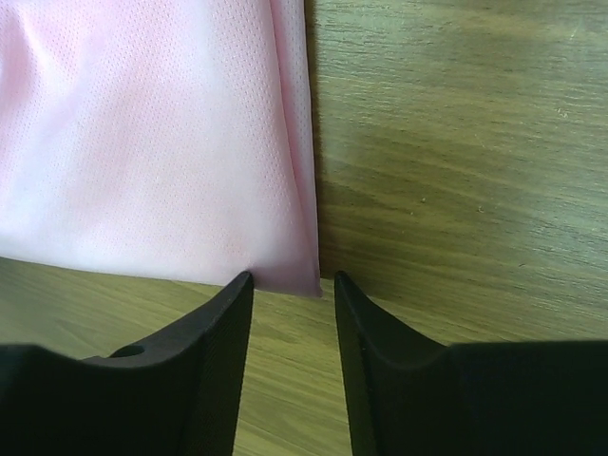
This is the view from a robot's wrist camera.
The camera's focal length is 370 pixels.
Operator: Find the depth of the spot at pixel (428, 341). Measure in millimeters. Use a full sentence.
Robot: In this image, the depth of the spot at pixel (428, 341) is roughly 79 millimeters.
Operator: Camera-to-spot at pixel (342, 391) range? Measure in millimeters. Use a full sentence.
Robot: From the look of it, the spot at pixel (342, 391) is 182 millimeters from the camera.
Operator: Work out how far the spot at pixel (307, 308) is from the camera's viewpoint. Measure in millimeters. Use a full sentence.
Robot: From where the picture was taken, the spot at pixel (307, 308) is about 166 millimeters away.
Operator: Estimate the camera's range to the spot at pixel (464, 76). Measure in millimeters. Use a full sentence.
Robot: The estimated depth of the spot at pixel (464, 76) from the camera is 103 millimeters.
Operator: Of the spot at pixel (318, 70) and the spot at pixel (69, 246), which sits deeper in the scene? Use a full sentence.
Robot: For the spot at pixel (318, 70) versus the spot at pixel (69, 246), the deeper object is the spot at pixel (69, 246).
